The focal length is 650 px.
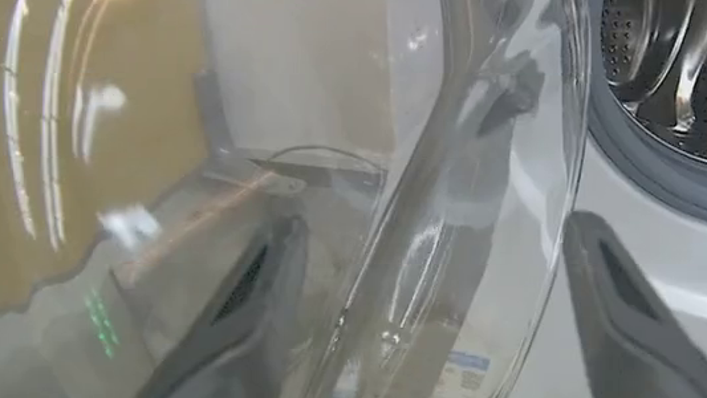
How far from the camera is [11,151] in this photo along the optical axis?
0.623ft

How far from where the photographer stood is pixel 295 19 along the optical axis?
0.208m

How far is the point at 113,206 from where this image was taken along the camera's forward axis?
202 millimetres

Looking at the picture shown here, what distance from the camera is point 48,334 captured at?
0.201 metres

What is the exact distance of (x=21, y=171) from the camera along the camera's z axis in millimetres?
192

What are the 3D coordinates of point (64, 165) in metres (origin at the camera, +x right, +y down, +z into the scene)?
(-0.081, -0.010, 0.197)

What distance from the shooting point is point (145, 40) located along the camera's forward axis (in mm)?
201

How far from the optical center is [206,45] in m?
0.206

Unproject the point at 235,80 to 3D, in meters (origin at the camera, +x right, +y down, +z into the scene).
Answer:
(-0.036, -0.037, 0.209)

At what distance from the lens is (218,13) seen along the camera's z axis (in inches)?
8.10

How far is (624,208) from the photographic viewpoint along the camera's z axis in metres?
0.517
